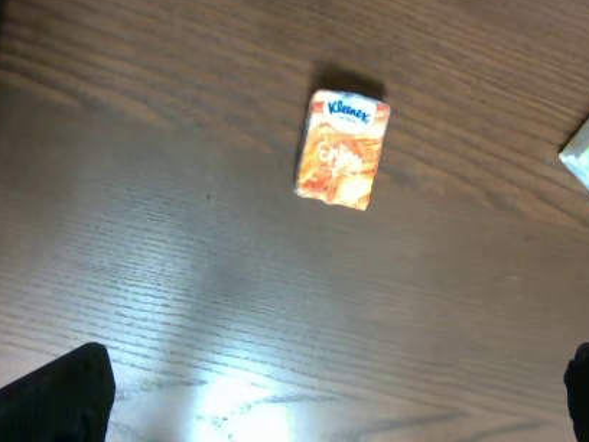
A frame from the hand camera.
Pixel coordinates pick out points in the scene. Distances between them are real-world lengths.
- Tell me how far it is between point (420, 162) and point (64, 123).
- Just about 25.0 cm.
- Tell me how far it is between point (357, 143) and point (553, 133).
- Just about 17.4 cm.
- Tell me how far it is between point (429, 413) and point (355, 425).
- Just about 6.5 cm.
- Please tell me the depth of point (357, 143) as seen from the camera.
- Maybe 31.0 cm.
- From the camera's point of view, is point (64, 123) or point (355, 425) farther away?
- Point (355, 425) is further.
